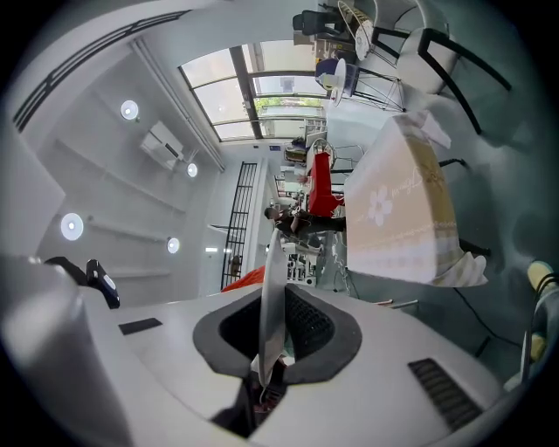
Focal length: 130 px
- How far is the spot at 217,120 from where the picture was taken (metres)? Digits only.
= 4.11
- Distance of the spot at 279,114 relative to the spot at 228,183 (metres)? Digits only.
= 3.72
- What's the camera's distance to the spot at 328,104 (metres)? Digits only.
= 3.40
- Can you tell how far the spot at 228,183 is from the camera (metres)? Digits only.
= 5.96
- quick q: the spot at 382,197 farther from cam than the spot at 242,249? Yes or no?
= no
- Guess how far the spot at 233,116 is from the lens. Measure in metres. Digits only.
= 3.98
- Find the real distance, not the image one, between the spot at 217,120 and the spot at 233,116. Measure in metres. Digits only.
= 0.71
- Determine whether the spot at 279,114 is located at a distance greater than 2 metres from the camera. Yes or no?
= yes
